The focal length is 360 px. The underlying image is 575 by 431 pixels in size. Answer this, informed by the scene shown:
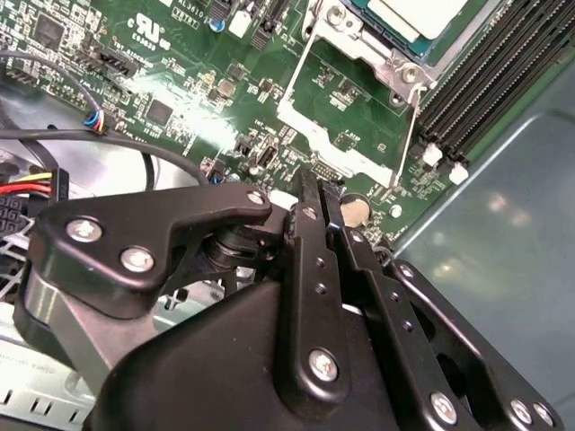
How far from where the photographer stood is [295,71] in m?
0.177

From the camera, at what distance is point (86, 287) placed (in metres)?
0.064

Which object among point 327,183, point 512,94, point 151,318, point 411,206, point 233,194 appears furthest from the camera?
point 411,206

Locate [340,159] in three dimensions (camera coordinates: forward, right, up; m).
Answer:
(0.202, 0.031, 0.031)

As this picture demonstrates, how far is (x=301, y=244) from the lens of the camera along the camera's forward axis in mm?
99

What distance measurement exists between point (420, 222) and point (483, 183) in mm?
43

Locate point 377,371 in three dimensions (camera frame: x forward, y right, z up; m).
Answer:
(0.077, 0.020, -0.035)

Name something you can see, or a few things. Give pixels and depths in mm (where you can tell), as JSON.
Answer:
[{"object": "green mobo", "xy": [181, 63], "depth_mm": 173}, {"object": "cpu cover", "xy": [310, 130], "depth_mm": 193}, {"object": "thin wire lever", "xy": [412, 126]}]

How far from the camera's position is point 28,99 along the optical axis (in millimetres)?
191

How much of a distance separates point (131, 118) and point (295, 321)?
16.0cm

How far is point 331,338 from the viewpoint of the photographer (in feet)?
0.230

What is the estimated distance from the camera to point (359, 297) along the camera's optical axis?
0.329 ft

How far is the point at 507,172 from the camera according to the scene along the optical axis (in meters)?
0.185

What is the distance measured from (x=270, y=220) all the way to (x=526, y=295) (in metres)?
0.118

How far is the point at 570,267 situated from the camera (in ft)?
0.458

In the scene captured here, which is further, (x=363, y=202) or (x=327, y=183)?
(x=363, y=202)

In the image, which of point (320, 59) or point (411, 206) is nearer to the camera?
point (320, 59)

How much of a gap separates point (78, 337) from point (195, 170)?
0.133m
